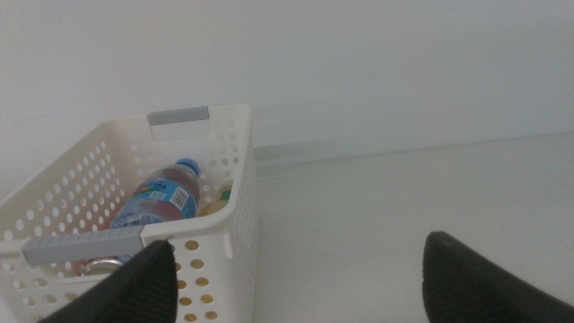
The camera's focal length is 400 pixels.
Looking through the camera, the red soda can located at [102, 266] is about 24.9 cm away.
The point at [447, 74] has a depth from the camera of 59.1 cm.
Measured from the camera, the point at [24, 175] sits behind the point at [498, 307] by 57.7 cm.
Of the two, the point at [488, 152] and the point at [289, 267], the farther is the point at [488, 152].
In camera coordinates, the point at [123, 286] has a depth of 8.8 cm.
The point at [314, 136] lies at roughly 63.4 cm from the camera.
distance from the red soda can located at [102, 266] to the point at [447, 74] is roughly 52.0 cm
